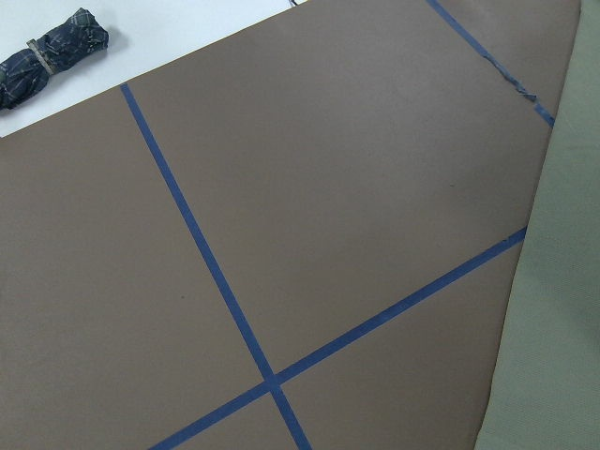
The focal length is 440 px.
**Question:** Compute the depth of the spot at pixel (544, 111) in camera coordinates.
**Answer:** About 492 mm

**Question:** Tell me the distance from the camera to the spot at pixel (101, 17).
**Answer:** About 721 mm

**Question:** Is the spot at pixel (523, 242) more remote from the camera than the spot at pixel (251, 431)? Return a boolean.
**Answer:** True

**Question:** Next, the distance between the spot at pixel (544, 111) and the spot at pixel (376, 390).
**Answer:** About 362 mm

